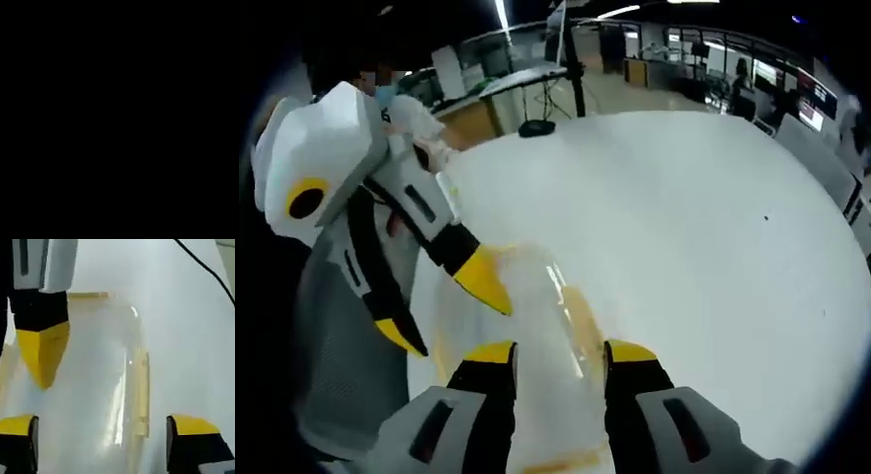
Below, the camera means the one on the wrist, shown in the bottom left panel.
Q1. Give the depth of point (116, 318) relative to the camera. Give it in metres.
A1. 0.256 m

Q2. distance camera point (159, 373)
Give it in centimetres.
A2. 21.9 cm

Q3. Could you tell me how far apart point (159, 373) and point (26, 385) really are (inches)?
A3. 5.8 in

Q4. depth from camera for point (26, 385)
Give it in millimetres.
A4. 220 mm

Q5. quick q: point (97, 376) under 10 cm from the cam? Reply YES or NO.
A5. NO

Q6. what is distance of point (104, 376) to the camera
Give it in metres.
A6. 0.222 m

